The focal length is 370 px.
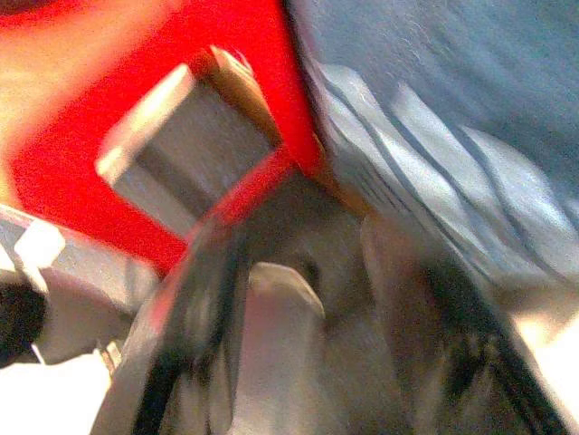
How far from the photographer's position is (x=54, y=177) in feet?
0.946

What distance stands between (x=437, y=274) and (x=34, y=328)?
38.3 centimetres

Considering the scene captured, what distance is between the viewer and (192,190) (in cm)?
68.4

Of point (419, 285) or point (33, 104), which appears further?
point (33, 104)

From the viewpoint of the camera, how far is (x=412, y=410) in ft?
0.235

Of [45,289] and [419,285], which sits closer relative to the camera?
[419,285]

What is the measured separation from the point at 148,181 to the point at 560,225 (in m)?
0.645

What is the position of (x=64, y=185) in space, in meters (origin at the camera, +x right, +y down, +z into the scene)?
(-0.185, -0.022, 0.301)

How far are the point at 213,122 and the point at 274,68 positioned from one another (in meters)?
0.367

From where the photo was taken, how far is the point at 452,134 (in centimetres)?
26.1

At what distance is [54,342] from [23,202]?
14.5cm

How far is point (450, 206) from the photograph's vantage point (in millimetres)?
320

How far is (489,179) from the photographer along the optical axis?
0.265 m

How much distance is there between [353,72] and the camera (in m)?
0.297

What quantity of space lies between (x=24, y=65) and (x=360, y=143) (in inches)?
10.91

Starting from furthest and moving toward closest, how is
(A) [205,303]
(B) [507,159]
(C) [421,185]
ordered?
(C) [421,185] > (B) [507,159] > (A) [205,303]

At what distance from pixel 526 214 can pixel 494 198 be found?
0.024 meters

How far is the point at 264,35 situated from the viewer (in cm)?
32.2

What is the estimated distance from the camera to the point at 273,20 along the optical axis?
1.035ft

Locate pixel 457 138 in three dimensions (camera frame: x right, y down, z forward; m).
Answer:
(0.120, -0.053, 0.260)

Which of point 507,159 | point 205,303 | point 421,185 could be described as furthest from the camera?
point 421,185

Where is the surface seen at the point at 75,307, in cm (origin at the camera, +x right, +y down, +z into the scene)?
(-21.4, 9.5, 36.5)
